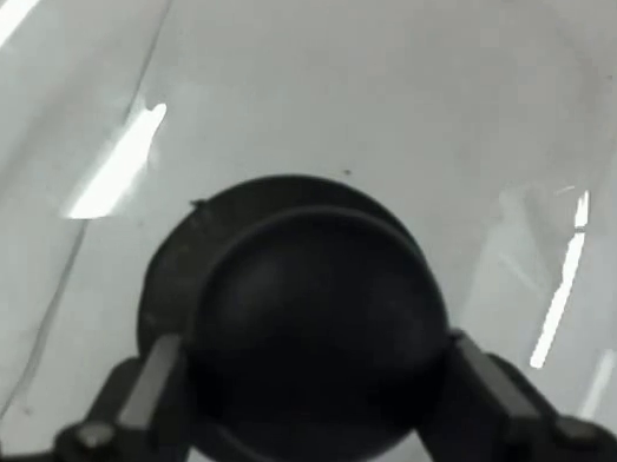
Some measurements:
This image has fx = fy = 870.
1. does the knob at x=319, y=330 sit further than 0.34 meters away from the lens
No
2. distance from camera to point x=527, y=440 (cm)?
13.3 centimeters
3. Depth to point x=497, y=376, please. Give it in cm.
15.1 centimeters
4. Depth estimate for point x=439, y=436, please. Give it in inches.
6.3 inches
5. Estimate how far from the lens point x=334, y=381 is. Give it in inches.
6.1 inches
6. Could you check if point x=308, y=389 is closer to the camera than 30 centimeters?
Yes
